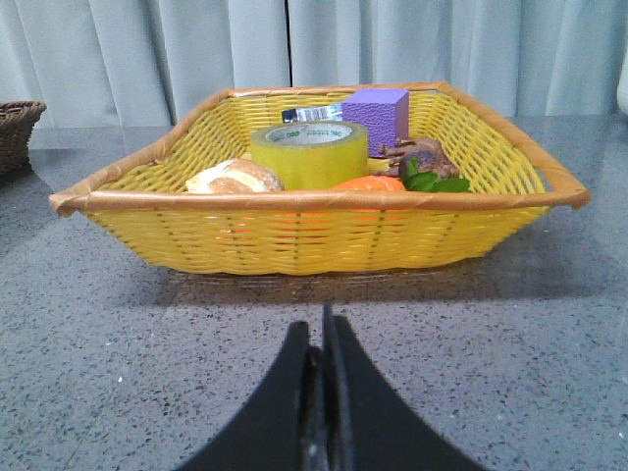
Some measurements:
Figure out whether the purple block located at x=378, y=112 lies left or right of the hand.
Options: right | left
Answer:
right
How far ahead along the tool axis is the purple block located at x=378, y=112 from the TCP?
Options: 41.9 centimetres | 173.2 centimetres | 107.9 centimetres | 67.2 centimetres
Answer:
41.9 centimetres
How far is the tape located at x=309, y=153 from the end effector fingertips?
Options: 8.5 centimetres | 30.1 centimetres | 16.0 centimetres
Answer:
30.1 centimetres
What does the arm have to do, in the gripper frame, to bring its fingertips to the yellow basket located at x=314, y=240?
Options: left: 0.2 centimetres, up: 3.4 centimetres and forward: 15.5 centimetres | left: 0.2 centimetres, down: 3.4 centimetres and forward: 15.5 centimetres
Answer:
left: 0.2 centimetres, down: 3.4 centimetres and forward: 15.5 centimetres
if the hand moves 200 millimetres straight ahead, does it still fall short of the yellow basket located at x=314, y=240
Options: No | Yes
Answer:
No
